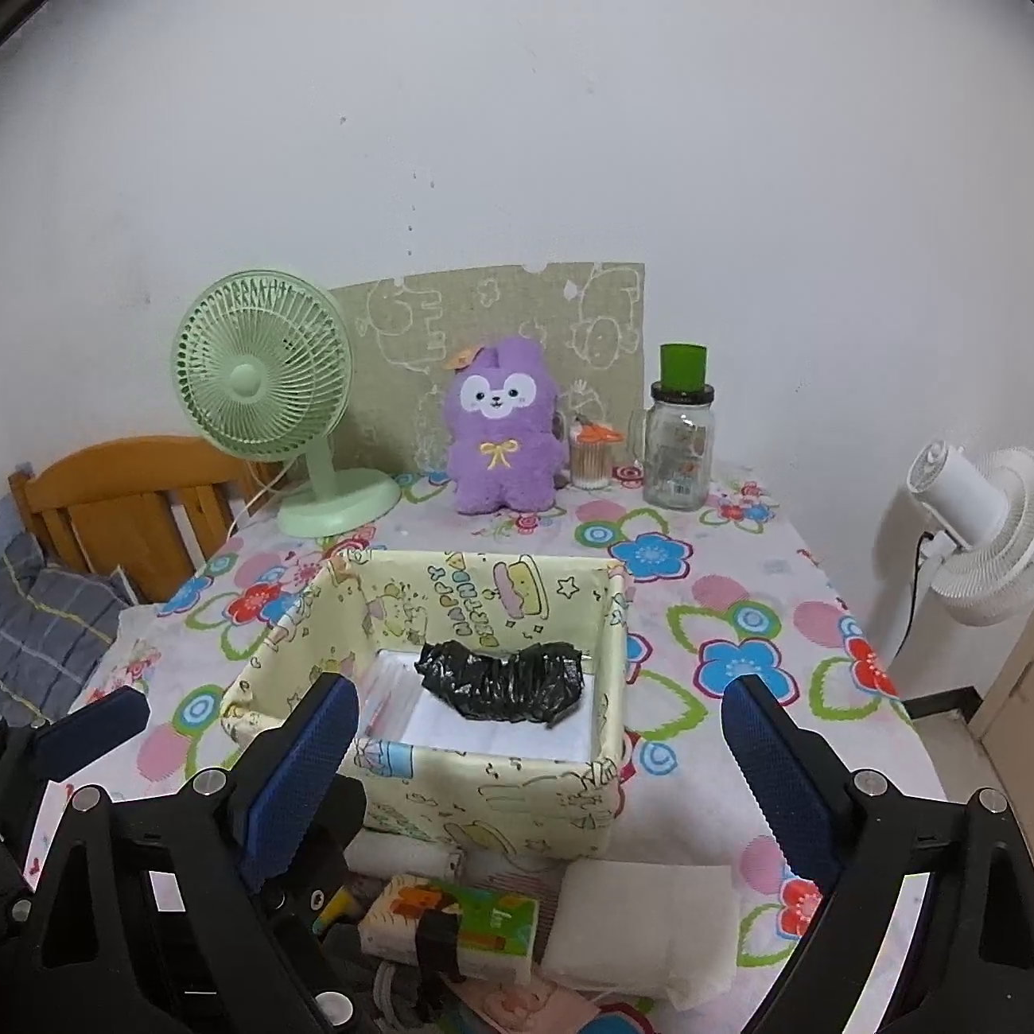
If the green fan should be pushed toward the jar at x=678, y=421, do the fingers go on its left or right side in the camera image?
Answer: left
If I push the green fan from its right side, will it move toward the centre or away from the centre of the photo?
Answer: away from the centre
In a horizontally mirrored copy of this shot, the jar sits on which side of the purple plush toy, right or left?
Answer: left
